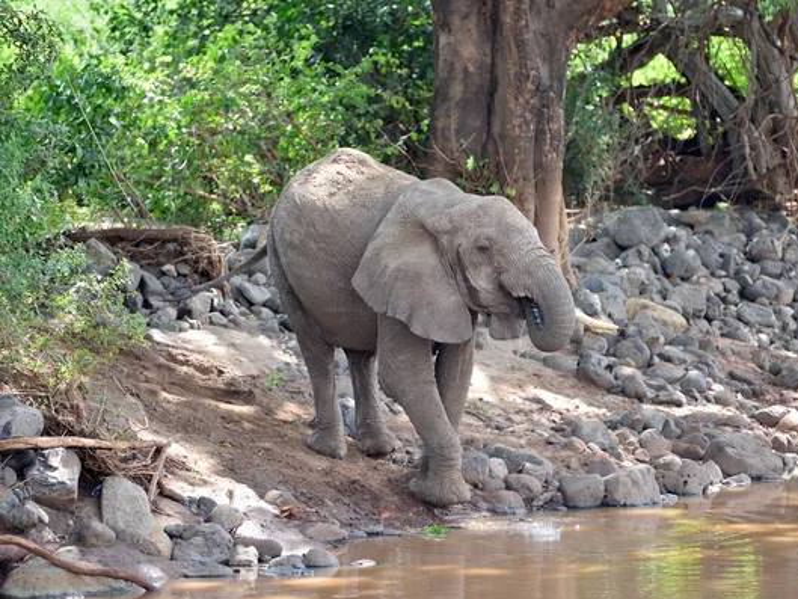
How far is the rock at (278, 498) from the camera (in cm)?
1700.0
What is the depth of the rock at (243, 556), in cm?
1532.8
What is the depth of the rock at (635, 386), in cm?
2476.6
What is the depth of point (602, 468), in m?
19.766
